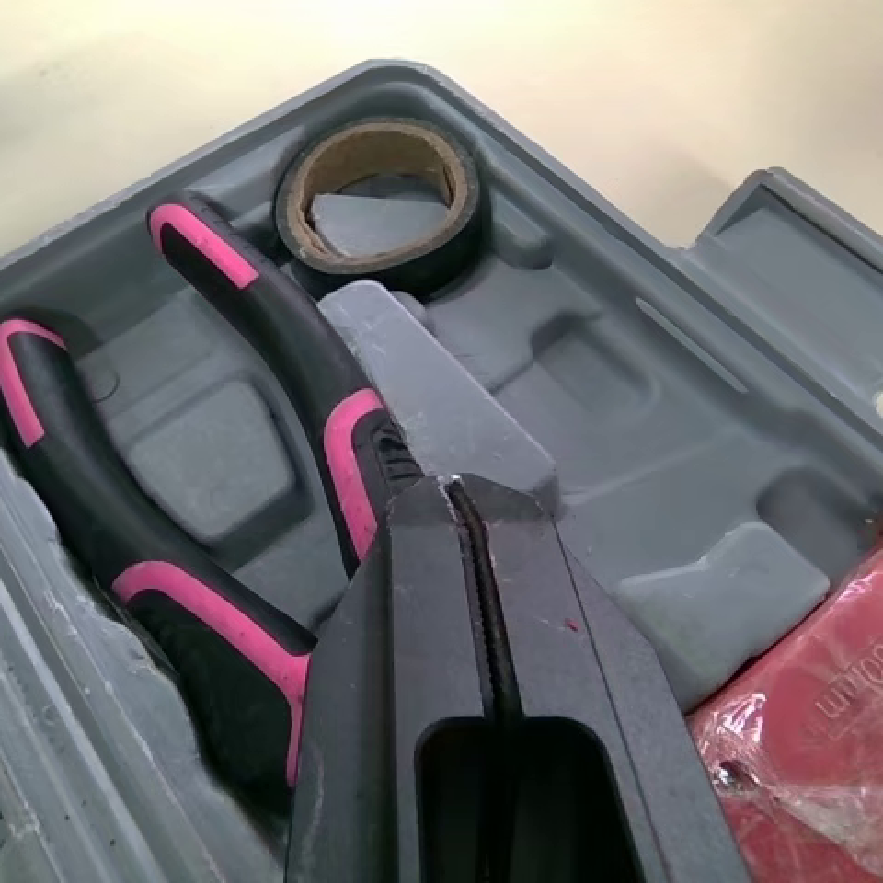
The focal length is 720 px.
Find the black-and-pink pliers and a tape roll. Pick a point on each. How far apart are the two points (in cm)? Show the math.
Black-and-pink pliers: pixel (236, 652), depth ≈ 10.0 cm
Tape roll: pixel (400, 148), depth ≈ 14.9 cm
Difference across the image ≈ 9.4 cm
Depth difference = 14.9 - 10.0 = 4.9 cm
Straight-line distance = √(difference across the image² + depth difference²) = √(9.4² + 4.9²) = 10.6 cm
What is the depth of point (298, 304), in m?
0.125
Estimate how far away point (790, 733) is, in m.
0.090
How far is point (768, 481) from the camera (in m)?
0.115
